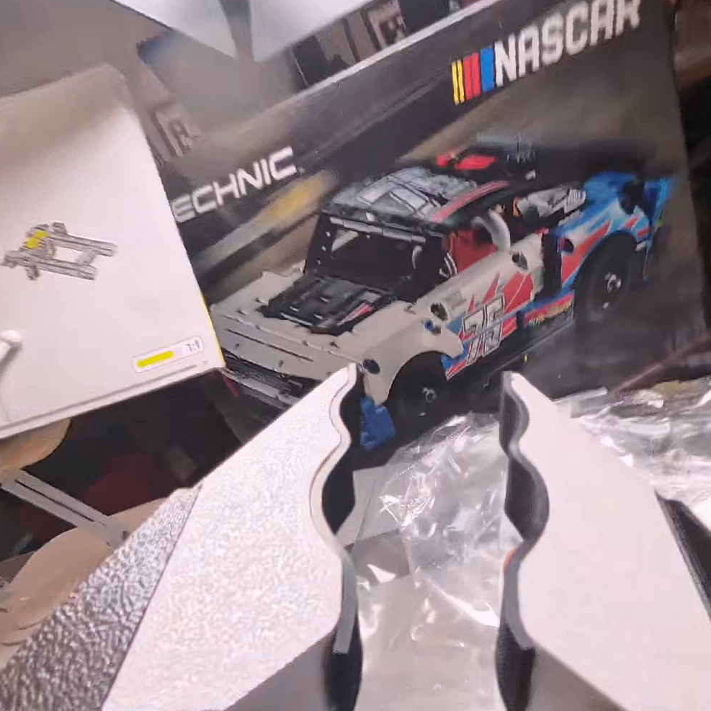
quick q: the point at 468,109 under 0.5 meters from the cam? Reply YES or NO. YES.
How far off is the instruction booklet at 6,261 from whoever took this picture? 0.40 meters.
